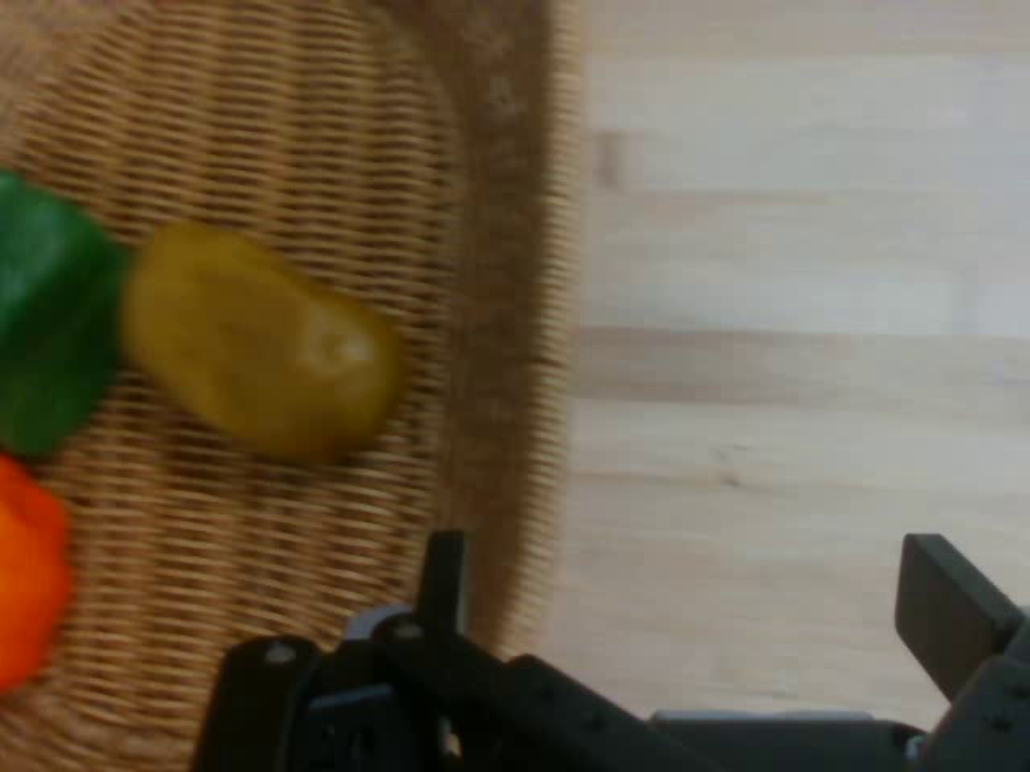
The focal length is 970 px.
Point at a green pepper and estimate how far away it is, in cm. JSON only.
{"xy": [49, 316], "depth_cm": 29.3}
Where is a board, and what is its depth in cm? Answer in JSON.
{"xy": [789, 322], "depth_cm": 31.1}
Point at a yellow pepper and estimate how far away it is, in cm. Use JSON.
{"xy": [258, 343], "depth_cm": 27.7}
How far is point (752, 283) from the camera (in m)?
0.315
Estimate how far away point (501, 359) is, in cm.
28.6
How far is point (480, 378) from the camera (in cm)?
29.8
